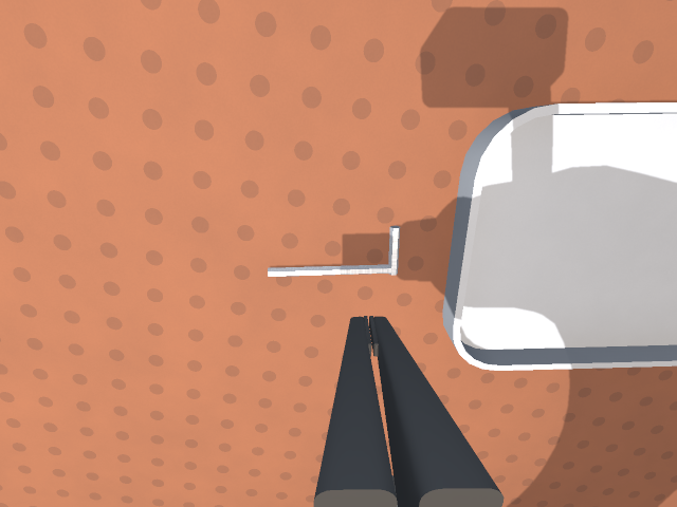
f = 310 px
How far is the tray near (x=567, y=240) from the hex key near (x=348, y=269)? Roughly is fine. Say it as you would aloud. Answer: five inches
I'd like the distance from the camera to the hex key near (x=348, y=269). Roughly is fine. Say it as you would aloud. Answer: six inches
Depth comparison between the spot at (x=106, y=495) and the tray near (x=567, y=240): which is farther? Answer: the spot at (x=106, y=495)
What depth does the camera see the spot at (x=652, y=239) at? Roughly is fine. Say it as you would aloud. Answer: six inches
